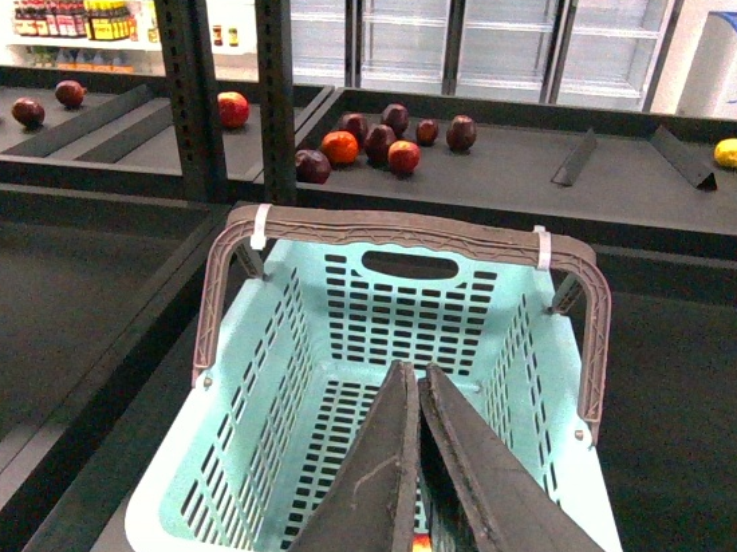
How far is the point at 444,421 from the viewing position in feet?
0.26

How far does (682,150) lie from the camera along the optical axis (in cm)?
137.0

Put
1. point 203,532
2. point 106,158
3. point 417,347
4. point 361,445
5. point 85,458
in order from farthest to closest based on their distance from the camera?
point 106,158
point 417,347
point 85,458
point 203,532
point 361,445

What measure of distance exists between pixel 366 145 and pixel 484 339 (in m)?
0.82

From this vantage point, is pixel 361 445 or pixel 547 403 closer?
pixel 361 445

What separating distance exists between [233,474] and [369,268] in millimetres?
266

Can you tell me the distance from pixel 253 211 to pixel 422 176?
3.058 ft

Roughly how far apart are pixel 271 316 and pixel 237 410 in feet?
0.34

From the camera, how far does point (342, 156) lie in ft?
4.27

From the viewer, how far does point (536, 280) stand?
52.6 centimetres

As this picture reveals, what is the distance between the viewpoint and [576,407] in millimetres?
367

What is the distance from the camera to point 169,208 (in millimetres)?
919

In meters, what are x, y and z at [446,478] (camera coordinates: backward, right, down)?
(-0.075, 0.011, 0.028)

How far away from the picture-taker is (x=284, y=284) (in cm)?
53.5

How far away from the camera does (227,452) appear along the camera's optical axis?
402 mm

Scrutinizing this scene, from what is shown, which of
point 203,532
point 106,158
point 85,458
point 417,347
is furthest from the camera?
point 106,158

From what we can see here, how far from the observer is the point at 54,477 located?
492 mm

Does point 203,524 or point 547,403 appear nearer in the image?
point 203,524

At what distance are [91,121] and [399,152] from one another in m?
0.88

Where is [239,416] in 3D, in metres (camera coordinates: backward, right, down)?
(-0.424, -0.102, 0.111)

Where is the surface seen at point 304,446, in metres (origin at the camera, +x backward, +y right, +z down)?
(-0.567, -0.067, 0.180)

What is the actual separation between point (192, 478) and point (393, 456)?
316 mm

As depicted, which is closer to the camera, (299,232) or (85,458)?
(299,232)
